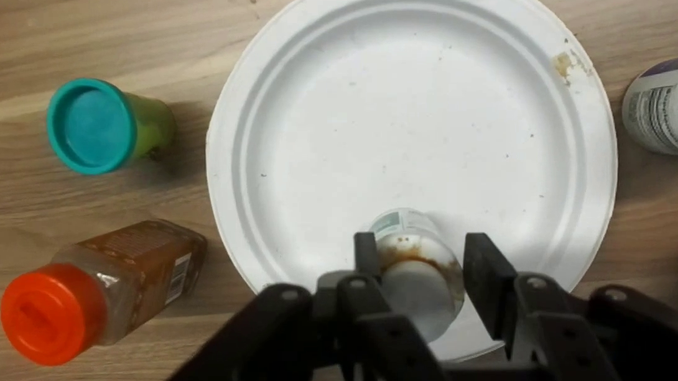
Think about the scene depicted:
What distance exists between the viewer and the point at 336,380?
0.293 meters

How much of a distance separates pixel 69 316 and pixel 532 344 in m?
0.186

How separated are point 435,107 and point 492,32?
0.156ft

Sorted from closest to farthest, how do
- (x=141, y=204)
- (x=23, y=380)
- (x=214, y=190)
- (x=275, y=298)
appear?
(x=275, y=298) < (x=214, y=190) < (x=141, y=204) < (x=23, y=380)

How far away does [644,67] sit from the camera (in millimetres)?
233

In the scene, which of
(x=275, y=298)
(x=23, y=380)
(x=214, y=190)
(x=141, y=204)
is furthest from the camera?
(x=23, y=380)

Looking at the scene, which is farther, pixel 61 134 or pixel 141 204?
pixel 141 204

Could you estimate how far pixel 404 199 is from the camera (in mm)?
265

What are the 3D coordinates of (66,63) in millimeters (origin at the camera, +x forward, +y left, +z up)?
(301, 178, 83)

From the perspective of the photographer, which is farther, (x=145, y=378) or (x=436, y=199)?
(x=145, y=378)

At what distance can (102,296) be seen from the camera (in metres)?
0.208

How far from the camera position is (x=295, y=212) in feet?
0.920

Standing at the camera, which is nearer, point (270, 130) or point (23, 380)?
point (270, 130)

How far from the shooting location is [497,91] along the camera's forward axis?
0.244 metres

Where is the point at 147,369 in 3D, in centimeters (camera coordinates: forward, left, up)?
(32.0, 13.6, -12.7)

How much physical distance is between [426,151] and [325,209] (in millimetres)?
69

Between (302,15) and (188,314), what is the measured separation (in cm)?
20.6

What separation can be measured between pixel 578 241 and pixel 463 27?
125mm

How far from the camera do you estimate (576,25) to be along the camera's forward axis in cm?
23.7

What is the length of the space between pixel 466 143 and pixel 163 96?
0.188m

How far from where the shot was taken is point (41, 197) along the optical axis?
0.318 m

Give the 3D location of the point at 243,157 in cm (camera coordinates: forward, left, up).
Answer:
(27.7, 5.8, 2.0)

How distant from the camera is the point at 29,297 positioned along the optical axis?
0.198 meters
